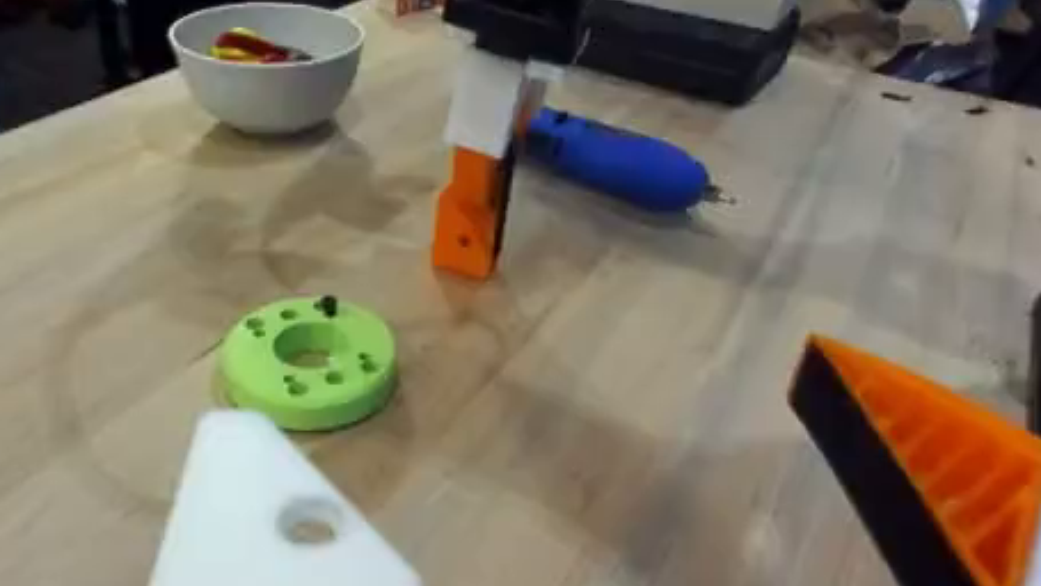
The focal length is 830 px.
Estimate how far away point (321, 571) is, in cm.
12.7
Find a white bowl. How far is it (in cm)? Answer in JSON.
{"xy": [280, 97], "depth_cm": 61.4}
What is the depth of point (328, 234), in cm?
55.2
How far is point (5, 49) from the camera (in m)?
3.314
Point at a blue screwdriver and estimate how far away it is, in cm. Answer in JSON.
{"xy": [616, 161], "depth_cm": 58.9}
